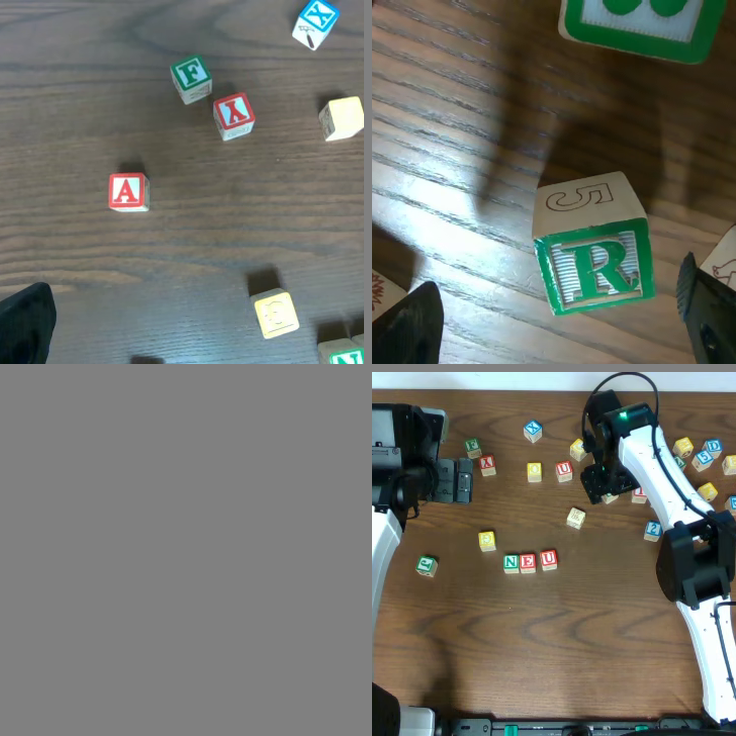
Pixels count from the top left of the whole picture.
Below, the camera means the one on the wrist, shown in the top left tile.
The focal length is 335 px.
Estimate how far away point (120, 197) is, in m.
0.28
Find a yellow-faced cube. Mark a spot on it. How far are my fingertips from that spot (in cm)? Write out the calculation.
Where the fingertips would meet: pixel (208, 302), depth ~ 9.5 cm
Yellow-faced cube: pixel (275, 314), depth ~ 26.8 cm
Ahead = object depth - fingertip depth = 26.8 - 9.5 = 17.3 cm
Right of the fingertips ~ 5.2 cm
Down from the fingertips ~ 7.1 cm
Distance = sqrt(ahead**2 + right**2 + down**2) = sqrt(17.3**2 + 5.2**2 + 7.1**2) = 19.4 cm
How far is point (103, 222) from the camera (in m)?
0.31
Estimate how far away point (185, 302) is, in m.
0.30
